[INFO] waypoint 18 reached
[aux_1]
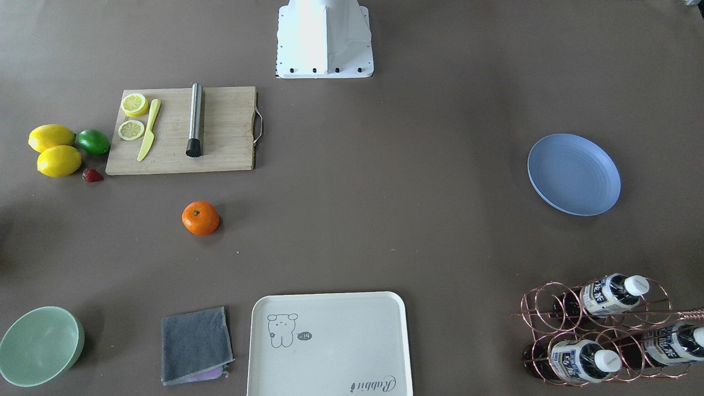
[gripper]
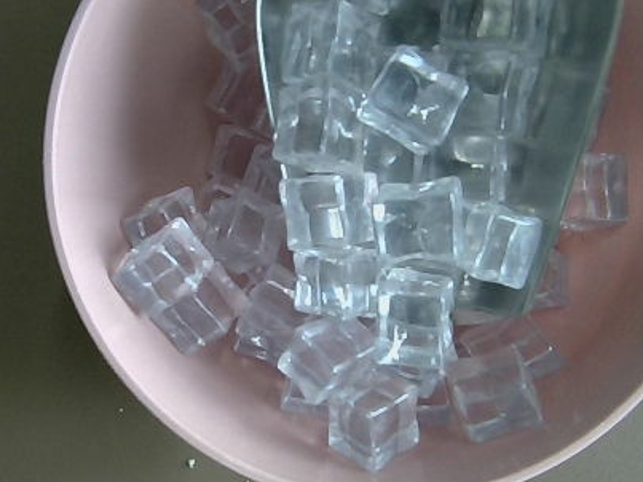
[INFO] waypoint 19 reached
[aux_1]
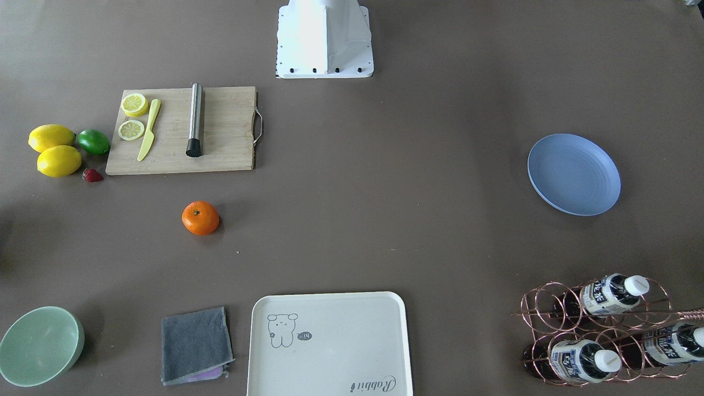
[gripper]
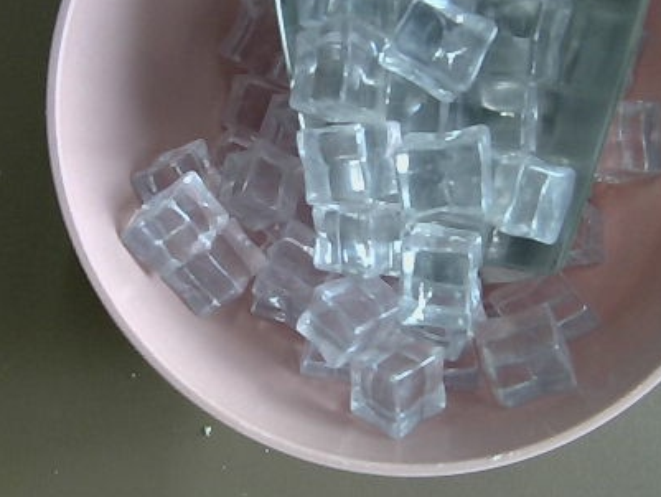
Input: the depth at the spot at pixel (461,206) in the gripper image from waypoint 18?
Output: 227 millimeters
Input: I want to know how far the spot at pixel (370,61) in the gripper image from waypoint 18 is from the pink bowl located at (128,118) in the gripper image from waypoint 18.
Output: 86 millimeters
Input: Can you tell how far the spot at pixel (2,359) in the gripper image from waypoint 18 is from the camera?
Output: 307 millimeters
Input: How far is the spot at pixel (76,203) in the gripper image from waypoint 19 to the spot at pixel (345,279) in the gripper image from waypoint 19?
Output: 83 millimeters
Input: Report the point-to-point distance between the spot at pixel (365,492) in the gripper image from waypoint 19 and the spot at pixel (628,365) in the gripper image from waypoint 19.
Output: 134 millimeters
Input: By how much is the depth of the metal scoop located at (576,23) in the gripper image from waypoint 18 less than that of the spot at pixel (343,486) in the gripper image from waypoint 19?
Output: 93 millimeters
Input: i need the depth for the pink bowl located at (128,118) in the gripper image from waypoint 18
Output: 255 millimeters
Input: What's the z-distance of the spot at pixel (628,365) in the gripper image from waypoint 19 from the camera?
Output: 229 millimeters
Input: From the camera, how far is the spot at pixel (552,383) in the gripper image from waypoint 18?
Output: 256 millimeters
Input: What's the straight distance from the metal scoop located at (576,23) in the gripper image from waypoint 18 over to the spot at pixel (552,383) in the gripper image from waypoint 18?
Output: 116 millimeters
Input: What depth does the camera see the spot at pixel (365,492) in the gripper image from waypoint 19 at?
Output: 320 millimeters
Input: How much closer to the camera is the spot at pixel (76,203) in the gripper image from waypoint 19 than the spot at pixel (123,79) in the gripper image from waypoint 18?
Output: 32 millimeters
